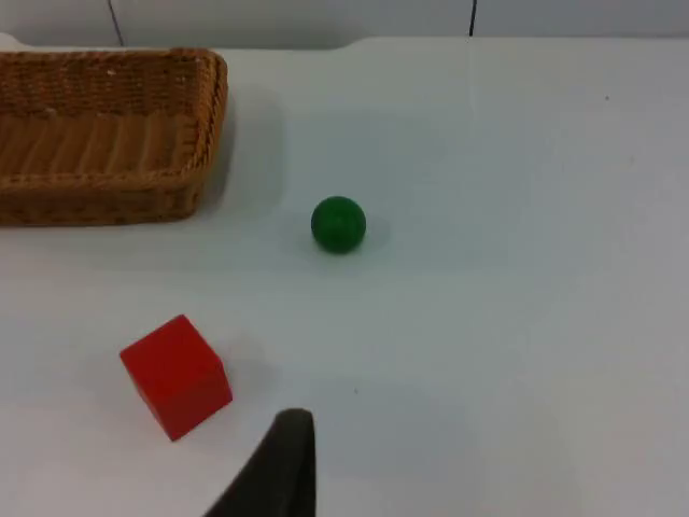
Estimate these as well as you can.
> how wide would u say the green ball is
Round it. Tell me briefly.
Width-wise, the green ball comes in at 4 cm.
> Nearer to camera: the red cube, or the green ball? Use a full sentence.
Looking at the red cube and the green ball, the camera sits closer to the red cube.
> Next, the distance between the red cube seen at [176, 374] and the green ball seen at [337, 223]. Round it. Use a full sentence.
Going straight from the red cube to the green ball covers 17 cm.
